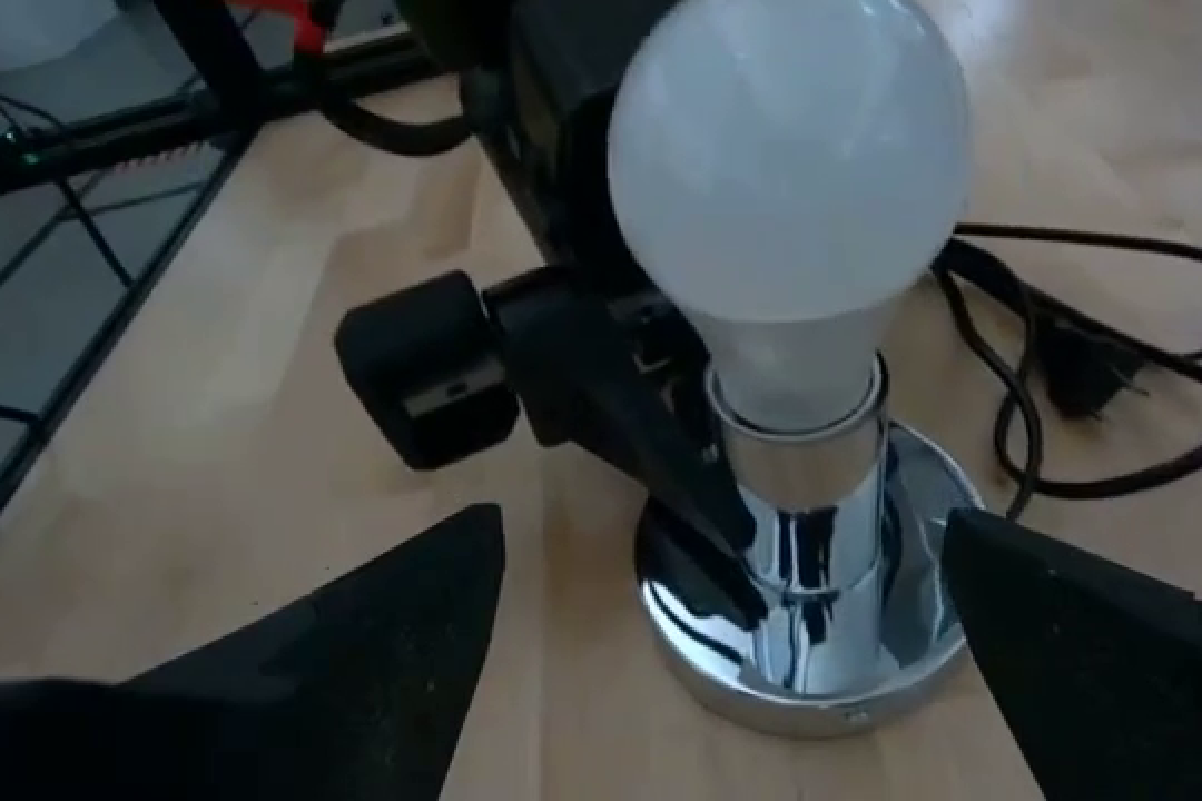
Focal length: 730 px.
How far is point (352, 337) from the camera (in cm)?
19.2
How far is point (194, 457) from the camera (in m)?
0.313
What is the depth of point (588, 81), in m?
0.165
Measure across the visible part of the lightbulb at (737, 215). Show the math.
Physical span ≈ 5.6 cm
Endpoints: (617, 215), (958, 215)
Apparent span = 958 − 617 = 341 px
